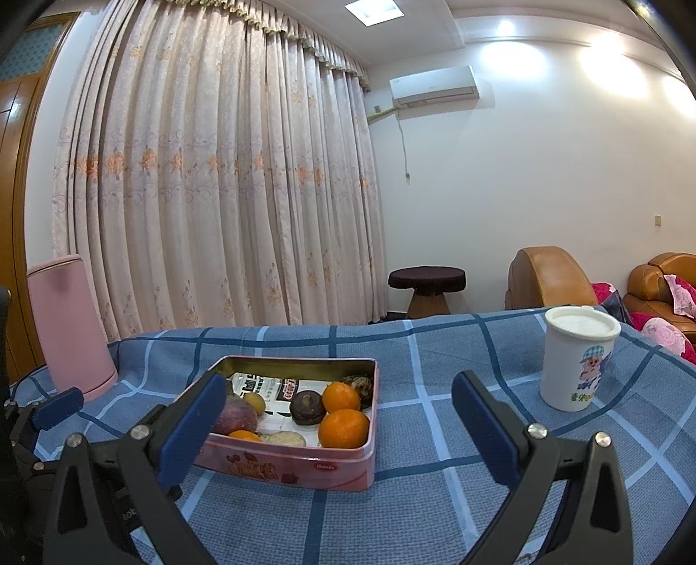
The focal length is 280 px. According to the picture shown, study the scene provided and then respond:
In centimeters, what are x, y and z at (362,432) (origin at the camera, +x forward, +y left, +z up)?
(20.3, -1.3, -12.4)

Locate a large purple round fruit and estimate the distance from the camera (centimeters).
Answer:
[236, 417], 21.4 centimeters

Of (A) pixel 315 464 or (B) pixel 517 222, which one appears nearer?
(A) pixel 315 464

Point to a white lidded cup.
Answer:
(577,359)

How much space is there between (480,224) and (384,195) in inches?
38.01

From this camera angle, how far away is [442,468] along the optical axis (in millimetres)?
179

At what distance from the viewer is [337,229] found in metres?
2.108

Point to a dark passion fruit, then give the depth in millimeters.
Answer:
[307, 406], 257 millimeters

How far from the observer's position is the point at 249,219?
1.369 metres

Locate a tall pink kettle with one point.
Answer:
(71, 323)

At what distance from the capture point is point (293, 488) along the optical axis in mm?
173

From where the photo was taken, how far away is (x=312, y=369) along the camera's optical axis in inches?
12.61

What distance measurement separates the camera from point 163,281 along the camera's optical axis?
0.939 meters

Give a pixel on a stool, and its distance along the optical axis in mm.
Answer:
[428,290], 2010 mm

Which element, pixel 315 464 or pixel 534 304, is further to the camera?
pixel 534 304

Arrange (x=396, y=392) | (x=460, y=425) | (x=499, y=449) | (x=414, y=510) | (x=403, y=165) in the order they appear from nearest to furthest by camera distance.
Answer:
(x=499, y=449), (x=414, y=510), (x=460, y=425), (x=396, y=392), (x=403, y=165)

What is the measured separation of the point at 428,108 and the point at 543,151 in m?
1.140

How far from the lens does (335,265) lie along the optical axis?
80.96 inches

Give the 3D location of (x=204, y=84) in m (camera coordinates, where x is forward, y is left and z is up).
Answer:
(1.006, 0.730, 1.054)

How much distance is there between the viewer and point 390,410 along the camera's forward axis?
10.83 inches

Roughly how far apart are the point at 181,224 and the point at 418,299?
1.713 m

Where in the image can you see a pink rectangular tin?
(301,470)

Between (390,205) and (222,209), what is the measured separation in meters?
1.744
